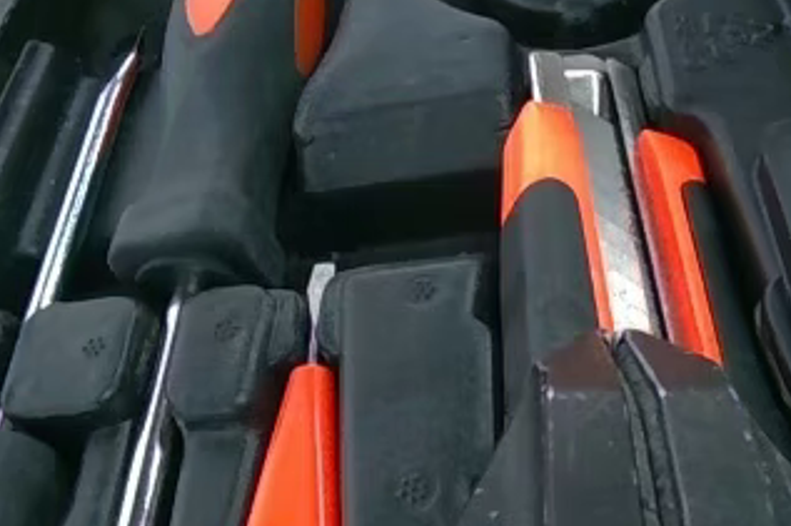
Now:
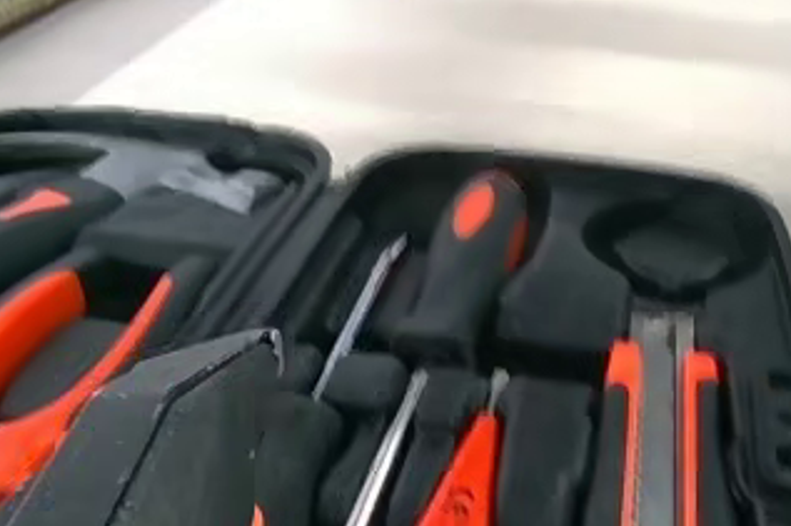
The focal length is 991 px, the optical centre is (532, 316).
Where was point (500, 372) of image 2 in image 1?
[318, 266]
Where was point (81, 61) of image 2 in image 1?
out of view
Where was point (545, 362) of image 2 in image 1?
[400, 214]
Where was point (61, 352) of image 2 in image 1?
out of view
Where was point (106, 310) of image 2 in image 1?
out of view
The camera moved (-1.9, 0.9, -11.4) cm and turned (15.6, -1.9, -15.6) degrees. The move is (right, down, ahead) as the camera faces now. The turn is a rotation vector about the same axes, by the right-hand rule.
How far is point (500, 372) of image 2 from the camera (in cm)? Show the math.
Match in image 1: (318, 266)
Lens distortion: small
Without the rotation = (318, 266) rotated by (-15.6, 1.9, 15.6) degrees = (333, 483)
Parallax in x = 333 - 500 = -167 px
Pixels from centre = 333 - 532 = -199 px
Depth = (focal length * move right - pixels from centre * move ahead) / parallax = (991 * (-1.9) - (-199) * (-11.4)) / (-167) = (-1882.9 - 2268.6) / (-167) = -4151.5 / (-167) = 24.9 cm
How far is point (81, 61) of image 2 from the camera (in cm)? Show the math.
Match in image 1: out of view, so can't triangulate
Depth ~ 48.0 cm
